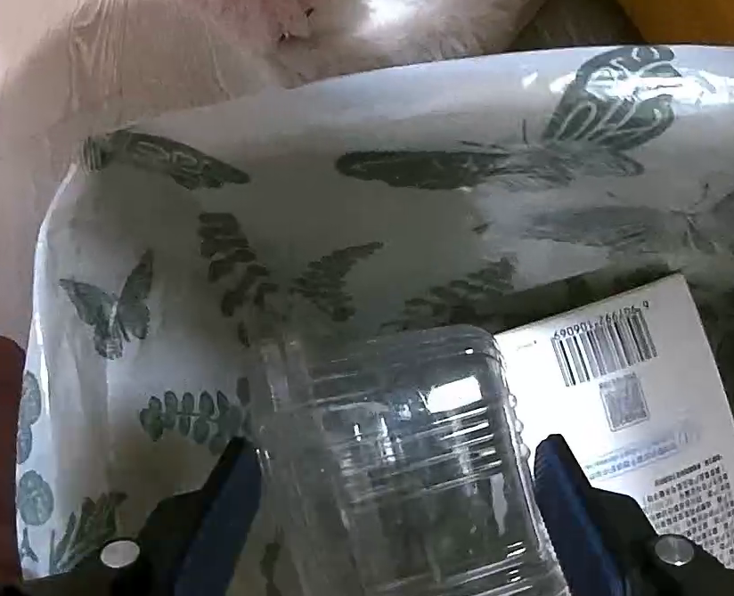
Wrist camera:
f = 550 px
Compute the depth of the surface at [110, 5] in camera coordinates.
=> 43.3 cm
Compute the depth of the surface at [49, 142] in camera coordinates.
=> 40.0 cm
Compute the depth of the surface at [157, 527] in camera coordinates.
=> 8.3 cm
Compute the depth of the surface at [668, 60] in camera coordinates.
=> 8.0 cm
